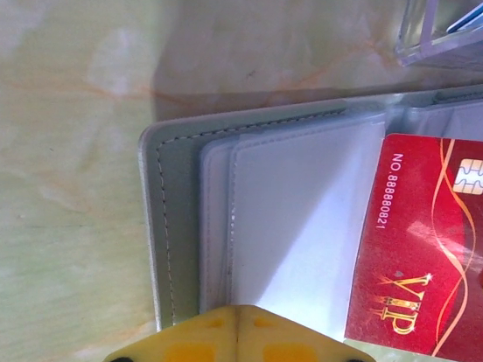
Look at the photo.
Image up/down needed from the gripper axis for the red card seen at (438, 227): Up.
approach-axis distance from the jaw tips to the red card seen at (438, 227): 2 cm.
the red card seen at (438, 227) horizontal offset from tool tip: 6 cm right.
